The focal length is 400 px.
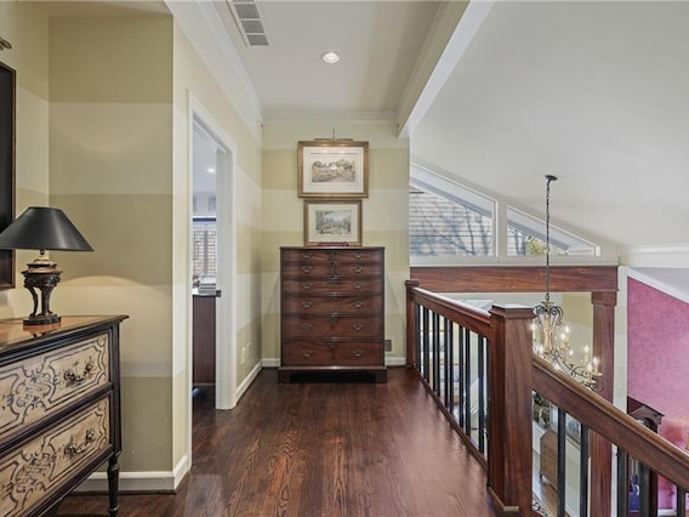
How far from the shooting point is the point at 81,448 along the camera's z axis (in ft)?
5.06

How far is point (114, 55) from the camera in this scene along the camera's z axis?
195 cm

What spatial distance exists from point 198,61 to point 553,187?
4166 millimetres

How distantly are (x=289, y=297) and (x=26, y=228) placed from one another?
233cm

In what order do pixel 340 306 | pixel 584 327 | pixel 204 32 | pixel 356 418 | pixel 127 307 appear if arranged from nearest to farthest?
pixel 127 307 < pixel 204 32 < pixel 356 418 < pixel 340 306 < pixel 584 327

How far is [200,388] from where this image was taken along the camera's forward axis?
10.7 ft

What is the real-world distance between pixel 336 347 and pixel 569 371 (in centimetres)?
293

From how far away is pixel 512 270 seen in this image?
5.38 meters

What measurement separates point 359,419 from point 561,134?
3.00 meters

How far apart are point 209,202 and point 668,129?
19.9 feet

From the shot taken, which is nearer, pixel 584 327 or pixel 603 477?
pixel 603 477

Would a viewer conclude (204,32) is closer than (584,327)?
Yes

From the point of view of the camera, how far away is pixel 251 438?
254cm

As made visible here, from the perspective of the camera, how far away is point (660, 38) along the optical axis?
2.18m

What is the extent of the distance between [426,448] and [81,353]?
190 cm

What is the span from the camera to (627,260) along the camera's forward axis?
5348mm

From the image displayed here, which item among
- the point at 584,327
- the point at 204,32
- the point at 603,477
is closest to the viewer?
the point at 204,32

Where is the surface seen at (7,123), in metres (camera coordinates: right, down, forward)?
(-1.43, -0.57, 1.68)

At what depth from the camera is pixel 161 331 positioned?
1.95 m

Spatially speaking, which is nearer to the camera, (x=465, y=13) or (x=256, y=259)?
(x=465, y=13)

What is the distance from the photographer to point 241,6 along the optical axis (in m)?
2.42

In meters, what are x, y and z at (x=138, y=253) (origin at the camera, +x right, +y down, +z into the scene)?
(-1.02, -0.03, 1.96)

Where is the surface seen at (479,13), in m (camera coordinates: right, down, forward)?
(0.71, -1.28, 2.09)
